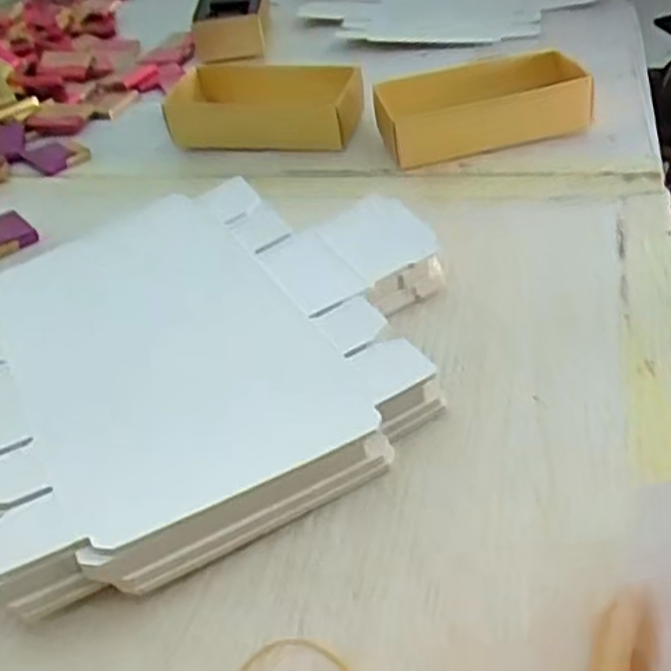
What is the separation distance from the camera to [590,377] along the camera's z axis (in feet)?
0.986

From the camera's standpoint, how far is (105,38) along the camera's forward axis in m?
0.708

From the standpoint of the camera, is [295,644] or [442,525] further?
[442,525]

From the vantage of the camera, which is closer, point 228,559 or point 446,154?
point 228,559

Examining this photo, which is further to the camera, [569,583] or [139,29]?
[139,29]

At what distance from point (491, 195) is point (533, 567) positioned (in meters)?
0.222

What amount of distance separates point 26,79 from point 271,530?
1.594ft

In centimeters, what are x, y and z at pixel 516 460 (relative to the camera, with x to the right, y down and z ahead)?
(6.3, 4.3, 27.4)

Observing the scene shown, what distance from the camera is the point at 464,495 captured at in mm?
266

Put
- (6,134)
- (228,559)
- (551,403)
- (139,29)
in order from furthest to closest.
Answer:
(139,29) > (6,134) > (551,403) > (228,559)

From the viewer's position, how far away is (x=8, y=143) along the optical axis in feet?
1.744

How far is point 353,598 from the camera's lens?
0.787 feet

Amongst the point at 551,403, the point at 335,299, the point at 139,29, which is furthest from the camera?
the point at 139,29

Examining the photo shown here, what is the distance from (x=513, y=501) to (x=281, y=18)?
54.9 centimetres

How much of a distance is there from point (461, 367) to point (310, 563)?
10.3 centimetres

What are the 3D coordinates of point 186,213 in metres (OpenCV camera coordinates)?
(-0.072, -0.058, 0.377)

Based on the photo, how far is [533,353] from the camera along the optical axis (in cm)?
31.9

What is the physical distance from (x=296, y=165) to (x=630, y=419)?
26.1cm

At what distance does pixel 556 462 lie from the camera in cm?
27.1

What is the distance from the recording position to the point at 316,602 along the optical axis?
24.1 centimetres

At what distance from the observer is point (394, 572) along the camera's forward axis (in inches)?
9.73

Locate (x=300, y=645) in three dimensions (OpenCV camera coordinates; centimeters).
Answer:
(-1.0, 8.9, 22.9)

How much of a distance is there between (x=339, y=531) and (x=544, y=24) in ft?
1.596
